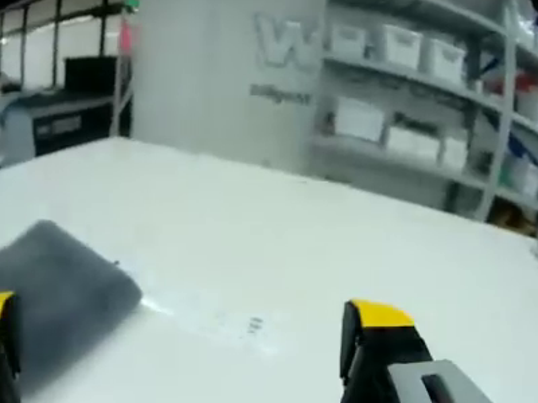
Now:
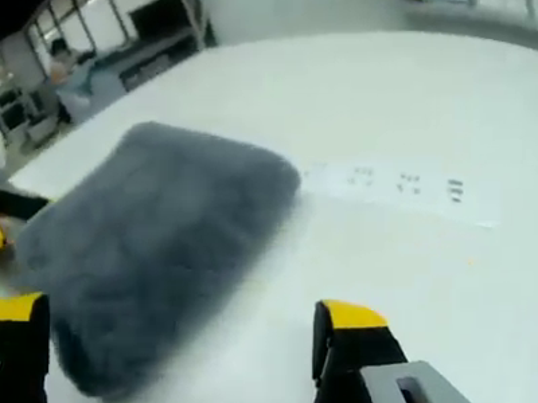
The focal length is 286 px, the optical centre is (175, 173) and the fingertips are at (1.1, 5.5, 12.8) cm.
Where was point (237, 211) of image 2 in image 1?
[94, 310]
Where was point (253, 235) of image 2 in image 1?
[99, 328]
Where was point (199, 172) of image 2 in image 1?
[76, 276]
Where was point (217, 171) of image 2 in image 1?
[88, 279]
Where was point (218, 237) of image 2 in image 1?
[79, 323]
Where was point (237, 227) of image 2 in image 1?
[91, 320]
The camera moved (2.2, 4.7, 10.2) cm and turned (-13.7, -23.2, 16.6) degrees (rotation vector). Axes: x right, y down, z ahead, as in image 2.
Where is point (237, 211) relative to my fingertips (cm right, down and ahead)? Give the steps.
Same point in image 1: (94, 310)
Lens distortion: too large to triangulate
Estimated depth ≈ 16.9 cm
Right of the camera = (x − centre x) × depth ÷ focal length = (237 − 175) × 16.9 ÷ 286 = 3.7 cm
Down from the camera = (y − centre y) × depth ÷ focal length = (211 − 173) × 16.9 ÷ 286 = 2.2 cm
Offset = (right, down, depth) − fingertips = (3.7, 2.2, 16.9) − (1.1, 5.5, 12.8) = (2.6, -3.3, 4.1) cm
Would closing now pinch that exact spot? no
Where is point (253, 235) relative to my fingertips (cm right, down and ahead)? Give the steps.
Same point in image 1: (99, 328)
Lens distortion: too large to triangulate
Estimated depth ≈ 16.3 cm
Right of the camera ≈ 4.6 cm
Down from the camera ≈ 3.7 cm
Offset = (right, down, depth) − fingertips = (4.6, 3.7, 16.3) − (1.1, 5.5, 12.8) = (3.5, -1.8, 3.5) cm
Would closing now pinch that exact spot? no
